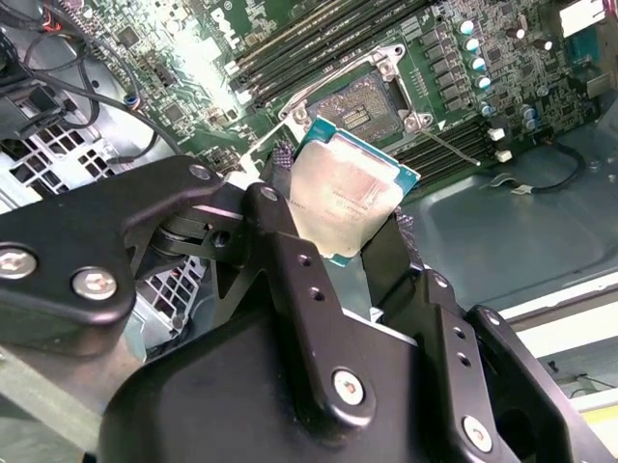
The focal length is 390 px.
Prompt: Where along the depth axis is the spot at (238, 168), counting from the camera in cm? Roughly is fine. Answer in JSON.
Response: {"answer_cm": 32}

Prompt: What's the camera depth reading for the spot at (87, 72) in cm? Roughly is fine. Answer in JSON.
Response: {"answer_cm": 29}

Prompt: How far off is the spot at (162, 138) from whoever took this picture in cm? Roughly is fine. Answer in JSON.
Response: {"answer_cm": 30}

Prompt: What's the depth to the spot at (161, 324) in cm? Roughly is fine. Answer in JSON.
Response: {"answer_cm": 32}

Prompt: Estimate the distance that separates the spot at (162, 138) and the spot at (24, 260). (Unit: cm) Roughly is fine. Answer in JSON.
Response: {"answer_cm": 26}

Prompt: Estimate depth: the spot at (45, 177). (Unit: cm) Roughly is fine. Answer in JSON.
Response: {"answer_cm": 27}

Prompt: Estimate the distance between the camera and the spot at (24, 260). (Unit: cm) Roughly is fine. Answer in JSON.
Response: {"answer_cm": 6}

